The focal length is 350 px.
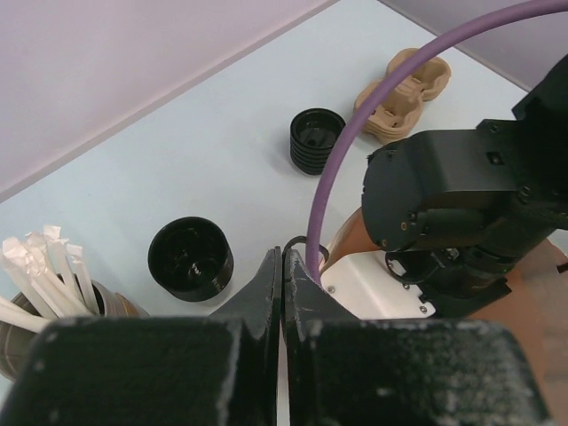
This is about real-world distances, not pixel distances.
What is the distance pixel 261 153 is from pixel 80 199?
0.31 m

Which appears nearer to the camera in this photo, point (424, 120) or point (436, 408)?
point (436, 408)

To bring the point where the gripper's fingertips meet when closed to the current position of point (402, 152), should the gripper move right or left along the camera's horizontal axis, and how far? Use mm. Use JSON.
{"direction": "right", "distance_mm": 59}

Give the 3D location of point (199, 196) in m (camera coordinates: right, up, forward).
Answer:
(-0.146, 0.032, 0.575)

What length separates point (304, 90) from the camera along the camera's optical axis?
687 millimetres

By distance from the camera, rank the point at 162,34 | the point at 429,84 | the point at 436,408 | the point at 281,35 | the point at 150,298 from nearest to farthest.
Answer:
the point at 436,408 → the point at 150,298 → the point at 162,34 → the point at 429,84 → the point at 281,35

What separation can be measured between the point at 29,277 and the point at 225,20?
1.862 ft

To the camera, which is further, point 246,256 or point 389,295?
point 246,256

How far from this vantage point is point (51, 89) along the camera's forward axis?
1.732 ft

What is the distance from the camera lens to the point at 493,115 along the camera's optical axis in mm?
668

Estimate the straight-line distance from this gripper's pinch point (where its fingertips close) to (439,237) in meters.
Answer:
0.09

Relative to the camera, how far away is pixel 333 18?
791 mm

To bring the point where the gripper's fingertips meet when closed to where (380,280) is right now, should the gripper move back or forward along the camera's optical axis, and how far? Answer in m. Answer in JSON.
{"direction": "forward", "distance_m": 0.097}

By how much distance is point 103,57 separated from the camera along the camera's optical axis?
549 mm

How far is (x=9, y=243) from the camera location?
0.979ft

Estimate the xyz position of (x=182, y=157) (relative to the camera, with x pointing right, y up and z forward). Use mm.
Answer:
(-185, 103, 610)

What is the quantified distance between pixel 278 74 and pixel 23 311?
1.905 ft

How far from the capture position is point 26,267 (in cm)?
31.0

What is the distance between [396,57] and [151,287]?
1.927ft

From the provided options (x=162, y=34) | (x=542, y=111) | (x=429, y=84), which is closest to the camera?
(x=542, y=111)

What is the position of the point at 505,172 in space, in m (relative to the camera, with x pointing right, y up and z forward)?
(0.105, 0.021, 0.166)

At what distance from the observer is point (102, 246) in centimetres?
53.3

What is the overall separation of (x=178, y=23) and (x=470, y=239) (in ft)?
2.00

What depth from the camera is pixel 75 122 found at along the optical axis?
591 millimetres

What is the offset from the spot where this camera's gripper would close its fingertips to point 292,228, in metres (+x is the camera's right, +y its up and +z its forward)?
(0.010, -0.003, 0.403)

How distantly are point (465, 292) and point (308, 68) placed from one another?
0.59m
